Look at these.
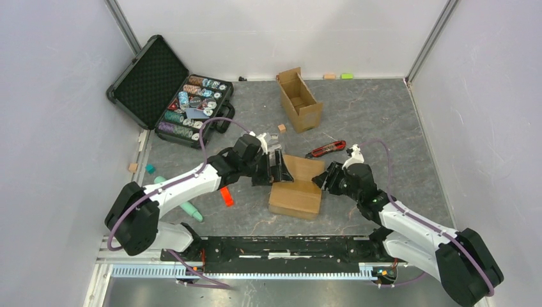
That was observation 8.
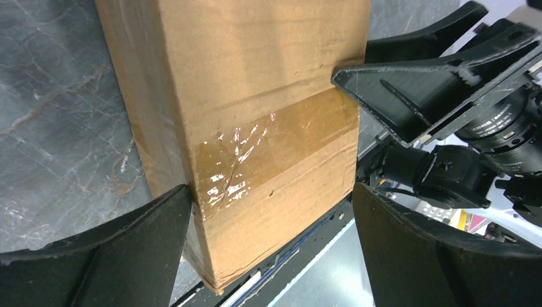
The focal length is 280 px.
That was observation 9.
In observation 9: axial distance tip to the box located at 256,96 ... 4 cm
